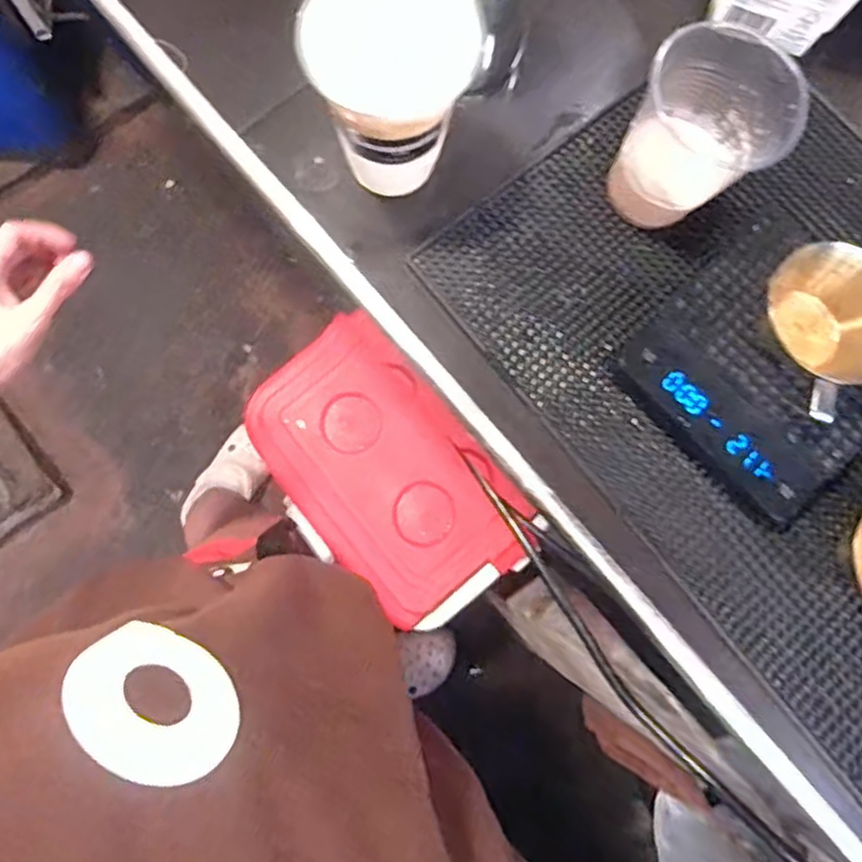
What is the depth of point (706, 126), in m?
0.360
